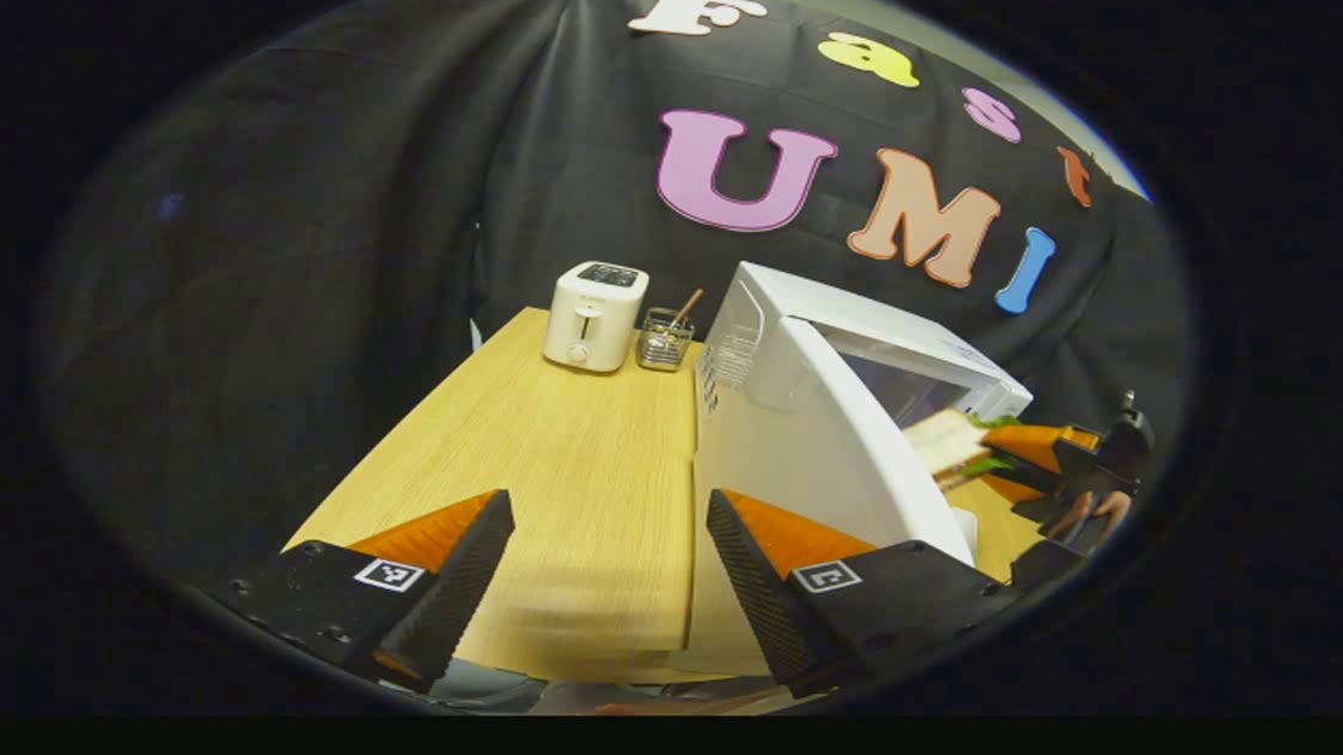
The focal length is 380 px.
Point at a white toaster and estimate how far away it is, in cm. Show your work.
Position in the image: (596, 306)
Endpoints: (551, 304), (634, 325)
Size in the image = sqrt((634 - 551)^2 + (325 - 304)^2) = 86 px
Actual size ≈ 12.4 cm
Depth = focal length * actual size / size in the image = 380 * 12.4 / 86 = 54.8 cm
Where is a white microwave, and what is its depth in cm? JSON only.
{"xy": [826, 369], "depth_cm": 23.9}
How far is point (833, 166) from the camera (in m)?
0.551
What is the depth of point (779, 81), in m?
0.494
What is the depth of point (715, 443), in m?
0.395
